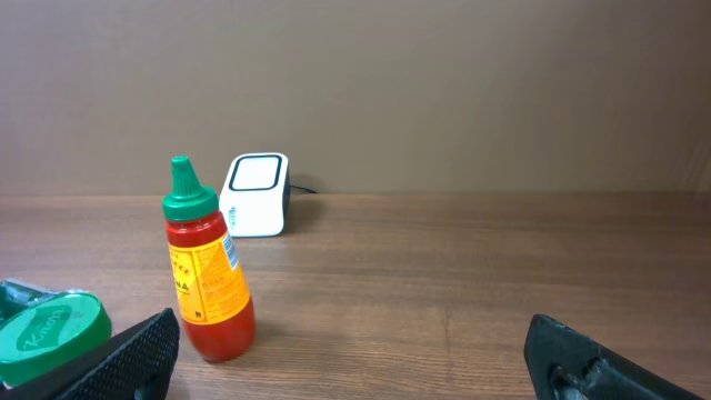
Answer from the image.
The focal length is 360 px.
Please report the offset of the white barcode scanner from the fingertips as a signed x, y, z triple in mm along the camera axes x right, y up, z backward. (-137, 48, -419)
